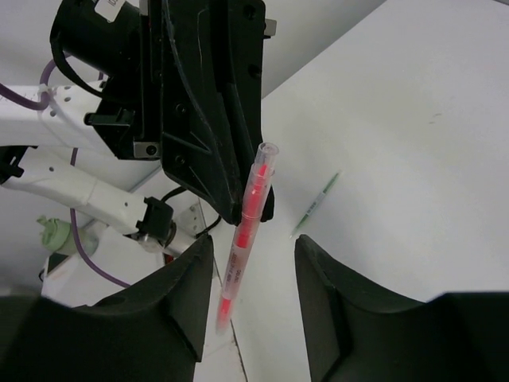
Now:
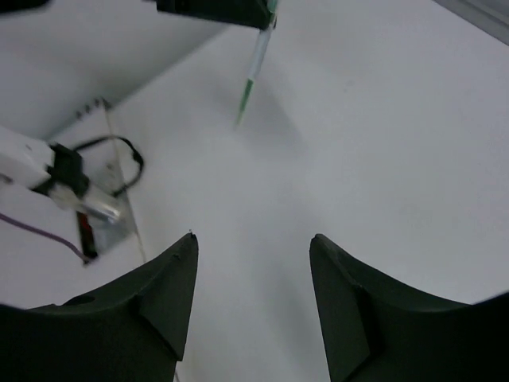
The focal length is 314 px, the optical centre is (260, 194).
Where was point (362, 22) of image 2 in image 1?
[448, 49]
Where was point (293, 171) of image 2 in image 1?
[379, 213]
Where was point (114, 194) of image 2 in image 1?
[196, 236]
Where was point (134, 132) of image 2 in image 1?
hidden
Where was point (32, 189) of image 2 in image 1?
[125, 235]
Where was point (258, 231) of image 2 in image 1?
hidden
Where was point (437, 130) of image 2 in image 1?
out of view
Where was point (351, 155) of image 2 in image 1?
[447, 195]
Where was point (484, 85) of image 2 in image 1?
out of view
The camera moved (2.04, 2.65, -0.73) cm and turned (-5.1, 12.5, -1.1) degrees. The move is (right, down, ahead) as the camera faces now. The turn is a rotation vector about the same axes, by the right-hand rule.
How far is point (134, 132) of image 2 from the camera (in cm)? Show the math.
Match in image 1: hidden, so can't triangulate
Estimated depth ≈ 71.2 cm
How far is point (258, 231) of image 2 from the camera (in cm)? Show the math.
Match in image 1: hidden, so can't triangulate
Estimated depth ≈ 50.4 cm
